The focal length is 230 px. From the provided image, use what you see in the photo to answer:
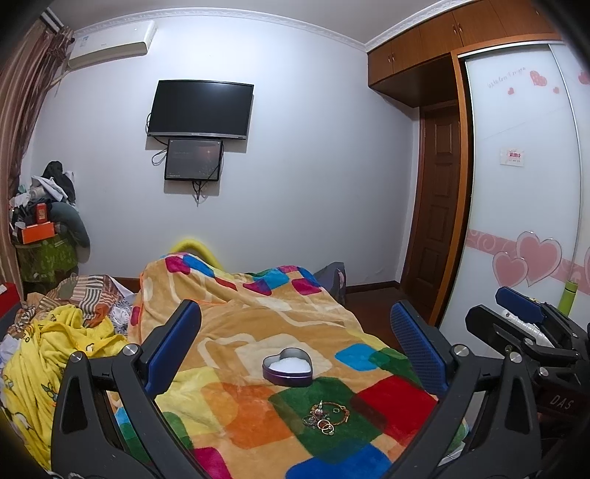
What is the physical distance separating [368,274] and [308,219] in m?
0.912

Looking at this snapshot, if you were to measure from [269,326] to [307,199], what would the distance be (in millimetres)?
1374

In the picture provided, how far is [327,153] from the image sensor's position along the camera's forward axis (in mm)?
1771

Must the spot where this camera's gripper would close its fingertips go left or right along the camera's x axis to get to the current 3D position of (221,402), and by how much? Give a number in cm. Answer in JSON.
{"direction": "left", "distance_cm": 11.4}

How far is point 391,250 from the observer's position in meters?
2.272

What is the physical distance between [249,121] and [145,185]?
894mm

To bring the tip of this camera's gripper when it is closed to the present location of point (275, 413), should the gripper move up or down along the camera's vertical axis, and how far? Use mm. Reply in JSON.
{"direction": "down", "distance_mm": 245}

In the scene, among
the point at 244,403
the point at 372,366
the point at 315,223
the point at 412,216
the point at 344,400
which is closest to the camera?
the point at 244,403

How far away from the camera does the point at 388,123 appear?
191.6 cm

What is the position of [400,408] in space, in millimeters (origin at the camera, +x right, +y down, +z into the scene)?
(188, 307, 288)

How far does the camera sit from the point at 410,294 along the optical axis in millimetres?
2147

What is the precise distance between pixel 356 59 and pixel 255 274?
7.043 ft

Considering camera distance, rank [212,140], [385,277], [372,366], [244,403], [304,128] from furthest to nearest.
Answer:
[385,277] → [304,128] → [212,140] → [372,366] → [244,403]

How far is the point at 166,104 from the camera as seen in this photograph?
1189 mm

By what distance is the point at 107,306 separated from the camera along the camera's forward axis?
0.689m

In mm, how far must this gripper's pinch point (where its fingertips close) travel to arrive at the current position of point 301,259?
1785

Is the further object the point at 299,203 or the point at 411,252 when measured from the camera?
the point at 411,252

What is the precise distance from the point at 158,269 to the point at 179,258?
4.31 inches

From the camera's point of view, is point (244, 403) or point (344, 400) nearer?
point (244, 403)

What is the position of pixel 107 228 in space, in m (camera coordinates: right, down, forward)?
(-1.432, -0.074, 1.277)

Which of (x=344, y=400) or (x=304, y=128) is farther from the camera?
(x=304, y=128)

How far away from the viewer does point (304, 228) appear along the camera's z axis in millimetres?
1856

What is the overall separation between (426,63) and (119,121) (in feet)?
7.556

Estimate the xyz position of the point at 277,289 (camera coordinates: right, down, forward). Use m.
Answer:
(-0.079, 0.225, 0.976)

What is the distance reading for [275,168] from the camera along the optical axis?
165.8 cm

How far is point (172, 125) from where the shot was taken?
1250 mm

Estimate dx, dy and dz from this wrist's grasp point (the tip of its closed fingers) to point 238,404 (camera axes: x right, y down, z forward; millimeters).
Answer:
(-90, 224, 144)
